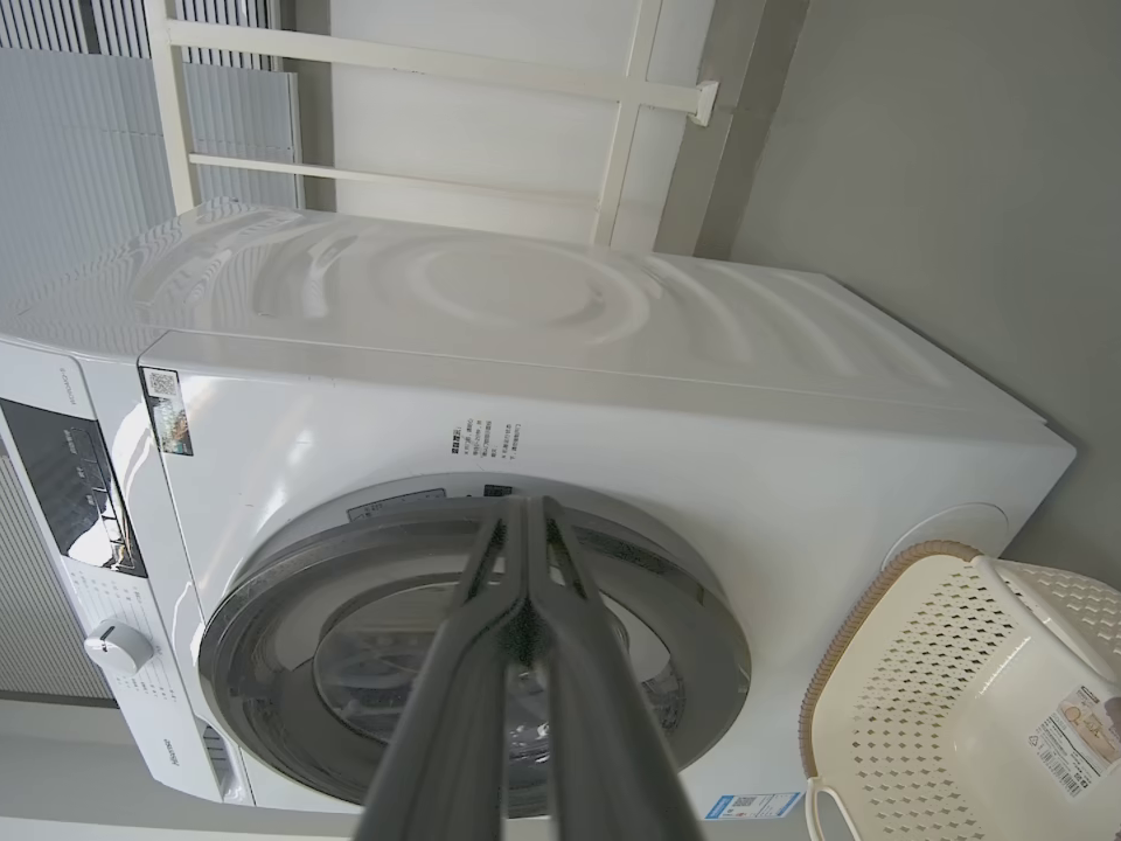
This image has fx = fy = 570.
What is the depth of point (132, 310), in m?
0.434
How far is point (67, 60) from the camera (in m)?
1.018
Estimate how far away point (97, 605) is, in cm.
52.0
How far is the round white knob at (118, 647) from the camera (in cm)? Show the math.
Physical size ≈ 5.6 cm
Endpoints: (98, 627), (140, 669)
Size in the image = √((140 - 98)² + (669 - 627)²) = 59 px
Depth = focal length · physical size / size in the image = 570 · 5.6 / 59 = 54.1 cm
